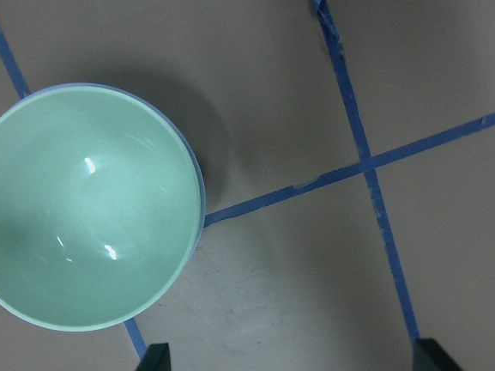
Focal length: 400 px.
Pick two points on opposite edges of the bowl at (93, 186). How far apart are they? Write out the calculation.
Real size ~ 15.5 cm
Opposite edges: (93, 84), (93, 329)
Size in the image = 329 - 84 = 245 px
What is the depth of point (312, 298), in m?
0.358
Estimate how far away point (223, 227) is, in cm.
34.1
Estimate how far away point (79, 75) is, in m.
0.312
